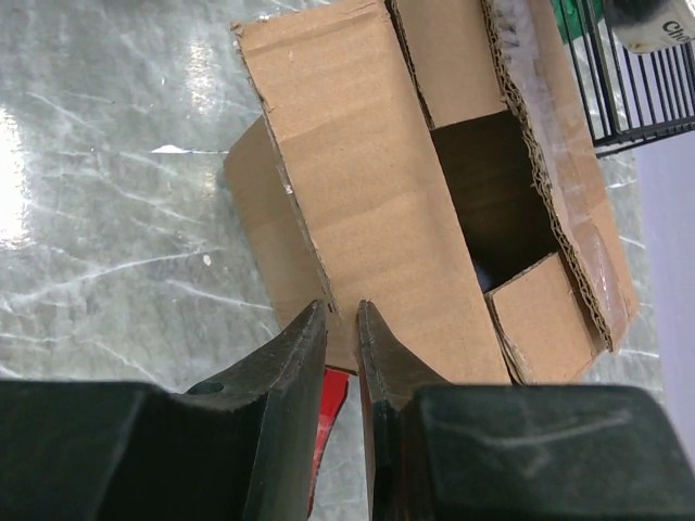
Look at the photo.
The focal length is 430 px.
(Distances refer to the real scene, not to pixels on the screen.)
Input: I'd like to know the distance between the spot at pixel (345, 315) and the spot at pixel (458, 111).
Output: 0.090 m
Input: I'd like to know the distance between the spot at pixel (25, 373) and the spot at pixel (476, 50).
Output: 0.323 m
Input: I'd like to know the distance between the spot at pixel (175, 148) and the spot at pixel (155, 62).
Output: 0.067 m
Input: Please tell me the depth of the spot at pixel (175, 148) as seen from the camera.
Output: 0.323 m
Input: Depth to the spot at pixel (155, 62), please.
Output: 0.321 m
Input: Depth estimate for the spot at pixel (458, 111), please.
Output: 0.164 m
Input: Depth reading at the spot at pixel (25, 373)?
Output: 0.273 m
